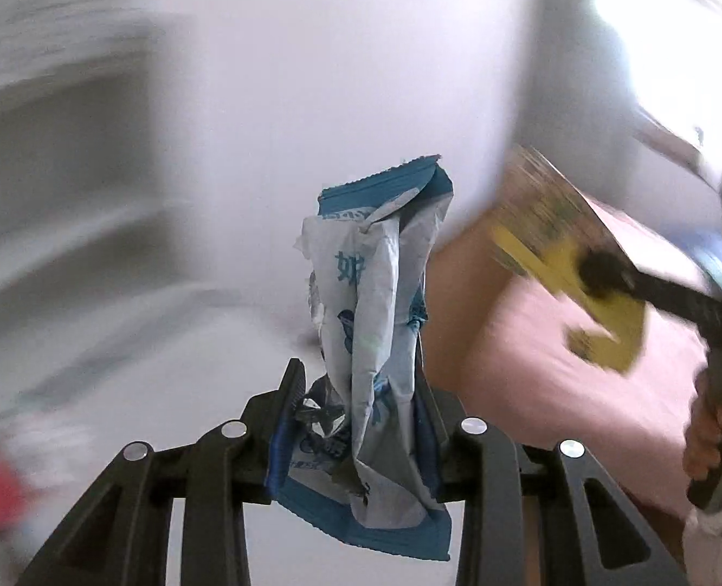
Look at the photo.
From the spot at pixel x=392, y=197, how far is the spot at pixel x=531, y=256? Measure in centimeters.

Straight line: 15.5 cm.

Who's closer to the camera, the spot at pixel x=118, y=445 or the spot at pixel x=601, y=412?

The spot at pixel x=118, y=445 is nearer the lens.

What distance is the spot at pixel x=392, y=197 from the camera at? Measure in centimeters.

9.4 cm.

Depth estimate for the spot at pixel x=105, y=255, please. Measure in centimeters.

The depth is 38.2 cm.

the spot at pixel x=334, y=314 vs the spot at pixel x=531, y=256, which is further away

The spot at pixel x=531, y=256, I'd say.

Tell me the distance between the camera and the spot at pixel x=414, y=228. Measure in centimeters.

The spot at pixel x=414, y=228 sits about 9.4 cm away.

